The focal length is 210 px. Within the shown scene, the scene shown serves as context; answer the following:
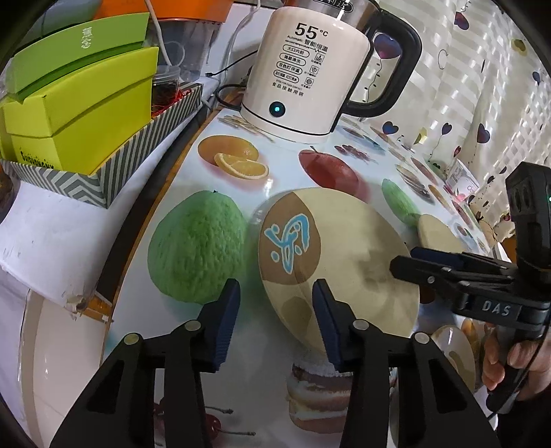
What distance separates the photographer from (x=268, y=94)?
0.734 feet

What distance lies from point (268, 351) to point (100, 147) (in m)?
0.22

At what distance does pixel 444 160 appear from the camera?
510mm

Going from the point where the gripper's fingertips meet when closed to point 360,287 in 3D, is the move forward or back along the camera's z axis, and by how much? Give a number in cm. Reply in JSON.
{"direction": "forward", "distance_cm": 2.2}

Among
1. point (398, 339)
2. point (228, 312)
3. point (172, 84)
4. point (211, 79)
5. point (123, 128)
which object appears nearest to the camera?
point (398, 339)

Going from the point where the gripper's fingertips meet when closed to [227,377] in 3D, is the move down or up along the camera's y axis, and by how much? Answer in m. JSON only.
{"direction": "down", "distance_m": 0.048}

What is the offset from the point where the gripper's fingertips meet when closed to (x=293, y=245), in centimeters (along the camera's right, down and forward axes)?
(1.4, -2.5, 1.7)

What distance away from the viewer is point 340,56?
174mm

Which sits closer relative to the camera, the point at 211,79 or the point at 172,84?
the point at 172,84

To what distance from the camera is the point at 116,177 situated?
131 millimetres

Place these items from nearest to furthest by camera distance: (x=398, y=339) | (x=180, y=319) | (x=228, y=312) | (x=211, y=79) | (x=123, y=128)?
1. (x=398, y=339)
2. (x=228, y=312)
3. (x=180, y=319)
4. (x=123, y=128)
5. (x=211, y=79)

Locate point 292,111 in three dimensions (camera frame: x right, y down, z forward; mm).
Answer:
(23, -148, 233)

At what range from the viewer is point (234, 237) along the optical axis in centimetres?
15.2

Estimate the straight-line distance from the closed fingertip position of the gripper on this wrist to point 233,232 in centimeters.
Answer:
5.1

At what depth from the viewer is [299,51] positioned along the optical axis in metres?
0.17

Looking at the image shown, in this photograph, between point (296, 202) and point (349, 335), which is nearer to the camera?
point (349, 335)

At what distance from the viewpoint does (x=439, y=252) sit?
0.17m

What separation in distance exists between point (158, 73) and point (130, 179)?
167 mm

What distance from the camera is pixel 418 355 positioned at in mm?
52

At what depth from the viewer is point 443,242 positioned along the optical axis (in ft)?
0.77

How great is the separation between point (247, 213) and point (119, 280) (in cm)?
11.0

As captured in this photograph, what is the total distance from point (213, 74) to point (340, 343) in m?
0.51

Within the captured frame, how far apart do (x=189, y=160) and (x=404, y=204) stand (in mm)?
290

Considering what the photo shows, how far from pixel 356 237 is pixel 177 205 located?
0.15m

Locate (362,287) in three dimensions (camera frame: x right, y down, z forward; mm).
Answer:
(70, 44, 153)

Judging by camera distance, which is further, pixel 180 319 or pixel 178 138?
pixel 178 138

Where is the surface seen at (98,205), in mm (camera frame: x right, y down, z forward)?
(-144, -21, 128)
